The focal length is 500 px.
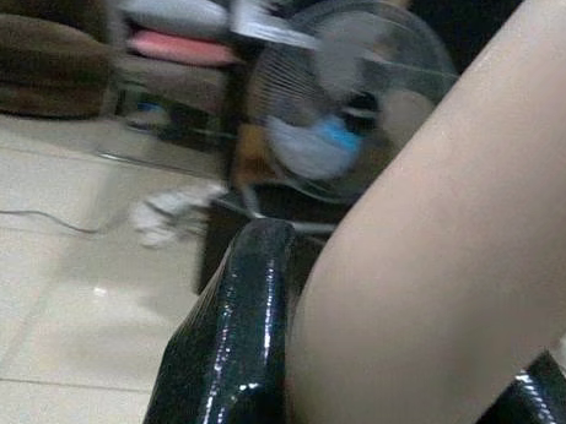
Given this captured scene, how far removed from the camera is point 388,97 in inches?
38.05

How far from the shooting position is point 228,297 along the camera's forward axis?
6.5 cm

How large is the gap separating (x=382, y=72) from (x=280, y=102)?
0.208 metres

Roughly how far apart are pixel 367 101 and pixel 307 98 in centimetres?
11.8

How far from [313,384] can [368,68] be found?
96.1cm

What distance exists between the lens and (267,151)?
1025 millimetres

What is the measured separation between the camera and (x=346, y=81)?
95.8 centimetres

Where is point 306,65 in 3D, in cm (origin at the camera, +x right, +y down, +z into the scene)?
(4.6, -28.5, 95.3)

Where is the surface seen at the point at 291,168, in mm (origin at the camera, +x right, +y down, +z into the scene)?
(19, -90, 1024)

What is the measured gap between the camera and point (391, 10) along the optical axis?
0.948 metres

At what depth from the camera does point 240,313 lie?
0.203 feet

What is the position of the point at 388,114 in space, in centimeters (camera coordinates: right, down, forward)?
(21.3, -19.6, 98.5)

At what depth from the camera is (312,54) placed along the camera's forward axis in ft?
3.108

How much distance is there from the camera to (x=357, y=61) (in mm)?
954

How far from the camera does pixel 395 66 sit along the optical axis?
3.149 feet
